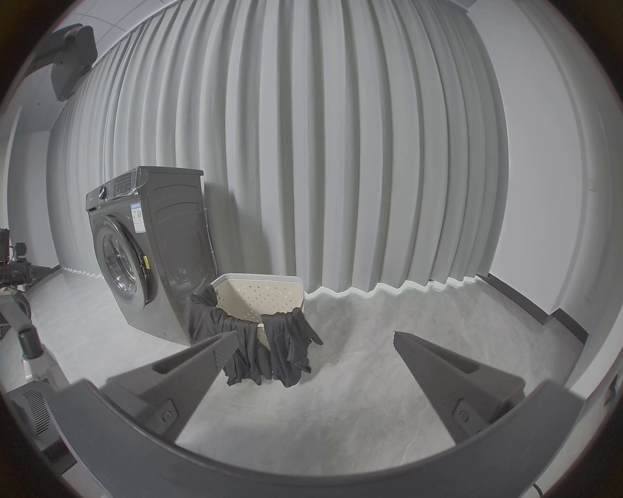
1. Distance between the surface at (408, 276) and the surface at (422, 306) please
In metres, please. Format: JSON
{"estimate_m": 0.28}
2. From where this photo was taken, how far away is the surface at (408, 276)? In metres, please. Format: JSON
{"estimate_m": 1.18}
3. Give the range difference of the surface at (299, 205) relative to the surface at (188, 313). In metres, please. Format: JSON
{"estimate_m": 0.54}
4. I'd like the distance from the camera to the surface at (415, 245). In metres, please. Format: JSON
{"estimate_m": 1.09}
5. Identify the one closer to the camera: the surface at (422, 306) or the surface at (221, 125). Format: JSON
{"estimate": "surface at (221, 125)"}
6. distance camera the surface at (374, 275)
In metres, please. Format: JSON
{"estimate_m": 1.11}
